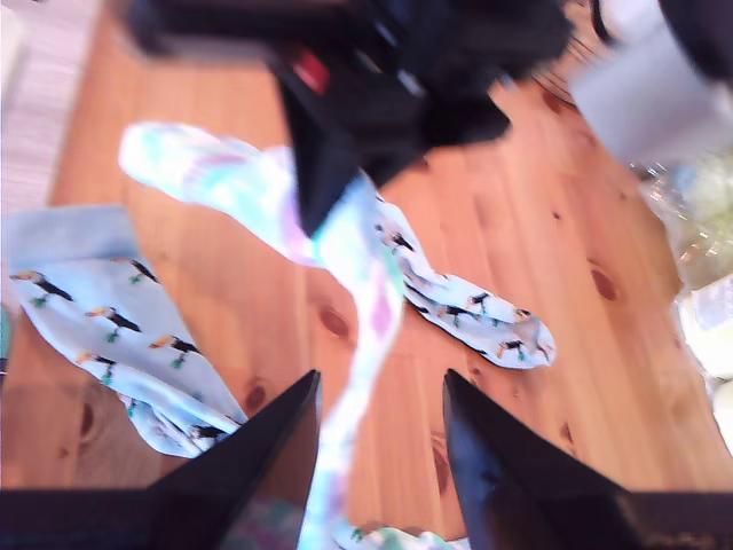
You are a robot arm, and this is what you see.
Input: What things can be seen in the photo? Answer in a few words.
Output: patterned socks, dark robot grippers, a wooden surface
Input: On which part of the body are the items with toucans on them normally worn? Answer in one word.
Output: feet
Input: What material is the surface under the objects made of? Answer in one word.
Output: wood
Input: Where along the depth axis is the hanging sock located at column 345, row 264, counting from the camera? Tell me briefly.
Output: Looks like 20.4 cm.
